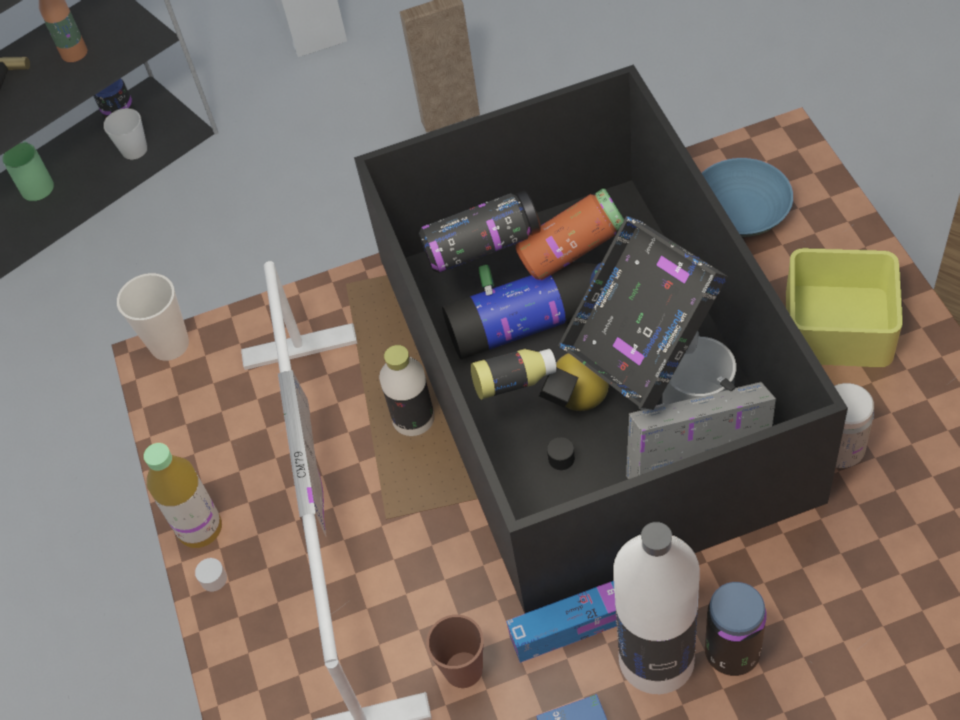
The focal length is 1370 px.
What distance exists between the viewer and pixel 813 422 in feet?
4.951

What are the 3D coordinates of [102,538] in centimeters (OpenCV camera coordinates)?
(-75.1, 35.5, 272.1)

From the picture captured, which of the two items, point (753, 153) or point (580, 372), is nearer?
point (580, 372)

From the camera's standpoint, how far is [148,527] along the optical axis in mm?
2724

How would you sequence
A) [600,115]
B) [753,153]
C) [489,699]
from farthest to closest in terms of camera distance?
[753,153] > [600,115] > [489,699]

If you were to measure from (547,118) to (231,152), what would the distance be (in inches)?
63.04

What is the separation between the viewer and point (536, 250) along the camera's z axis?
1.791 m

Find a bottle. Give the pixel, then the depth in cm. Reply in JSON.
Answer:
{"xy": [656, 610], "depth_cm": 138.6}

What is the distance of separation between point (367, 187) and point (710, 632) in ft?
2.329

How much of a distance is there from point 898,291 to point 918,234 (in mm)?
1248

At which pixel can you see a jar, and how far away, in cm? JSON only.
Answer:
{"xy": [735, 628], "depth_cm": 147.7}

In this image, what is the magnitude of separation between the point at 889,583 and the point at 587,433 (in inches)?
16.40

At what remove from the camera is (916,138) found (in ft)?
10.129

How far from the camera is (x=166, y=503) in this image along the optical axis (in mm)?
1653

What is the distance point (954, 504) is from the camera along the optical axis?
65.80 inches

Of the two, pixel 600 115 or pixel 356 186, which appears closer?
pixel 600 115

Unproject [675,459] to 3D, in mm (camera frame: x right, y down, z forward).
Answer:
(235, 120, 1646)

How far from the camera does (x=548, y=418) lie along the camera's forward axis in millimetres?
1800

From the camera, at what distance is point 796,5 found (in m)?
3.373
